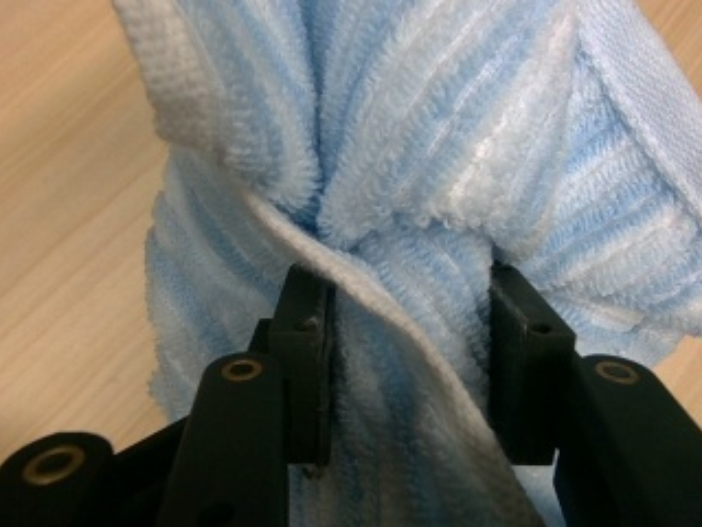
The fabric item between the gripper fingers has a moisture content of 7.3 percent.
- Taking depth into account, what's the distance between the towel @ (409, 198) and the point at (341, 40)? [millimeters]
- 32mm
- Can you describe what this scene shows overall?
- A black robotic gripper is positioned with its two fingers on either side of a bunched, blue and white striped terry cloth. The cloth rests on a light surface with a wood grain look.
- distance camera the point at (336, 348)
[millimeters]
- 87mm
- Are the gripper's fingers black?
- Yes, the gripper's fingers are black.
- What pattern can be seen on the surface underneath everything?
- Light wood grain
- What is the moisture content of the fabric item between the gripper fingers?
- 7.3 percent
